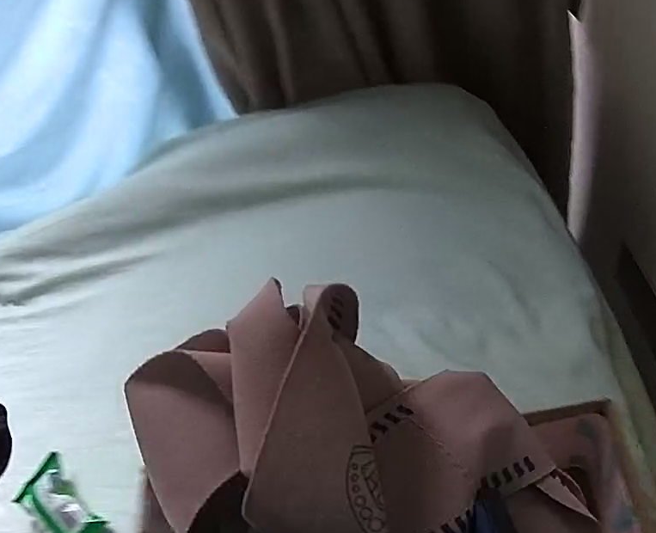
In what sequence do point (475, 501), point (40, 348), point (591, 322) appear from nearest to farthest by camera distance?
point (475, 501)
point (591, 322)
point (40, 348)

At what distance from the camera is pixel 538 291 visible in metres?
0.437

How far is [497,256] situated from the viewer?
477 mm

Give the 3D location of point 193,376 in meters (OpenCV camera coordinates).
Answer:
(-0.032, 0.024, 0.118)

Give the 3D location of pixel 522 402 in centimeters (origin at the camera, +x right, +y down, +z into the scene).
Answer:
(14.7, 10.0, 37.0)

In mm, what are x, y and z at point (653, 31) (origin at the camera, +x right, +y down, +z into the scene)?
(334, -275, 452)

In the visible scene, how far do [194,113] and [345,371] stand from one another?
3.203ft

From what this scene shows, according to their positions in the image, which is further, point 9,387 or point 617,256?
point 617,256

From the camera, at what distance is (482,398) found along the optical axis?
0.120m

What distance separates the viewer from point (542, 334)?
0.406 metres

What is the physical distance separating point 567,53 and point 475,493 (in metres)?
0.721

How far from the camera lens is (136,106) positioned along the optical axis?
0.951 m

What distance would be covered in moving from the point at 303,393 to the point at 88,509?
1.462ft

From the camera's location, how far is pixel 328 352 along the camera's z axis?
0.346ft

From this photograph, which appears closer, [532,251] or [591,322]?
[591,322]

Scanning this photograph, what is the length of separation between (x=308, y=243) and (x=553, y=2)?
46.4cm

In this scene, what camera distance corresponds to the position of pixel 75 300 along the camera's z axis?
2.084ft

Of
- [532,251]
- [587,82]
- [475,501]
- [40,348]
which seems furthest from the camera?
[587,82]

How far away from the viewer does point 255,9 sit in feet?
2.083

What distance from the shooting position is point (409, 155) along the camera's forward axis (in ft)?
1.956

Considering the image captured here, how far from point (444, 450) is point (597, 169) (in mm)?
731

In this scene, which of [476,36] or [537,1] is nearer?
[537,1]

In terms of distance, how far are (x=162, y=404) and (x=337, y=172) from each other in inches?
20.33
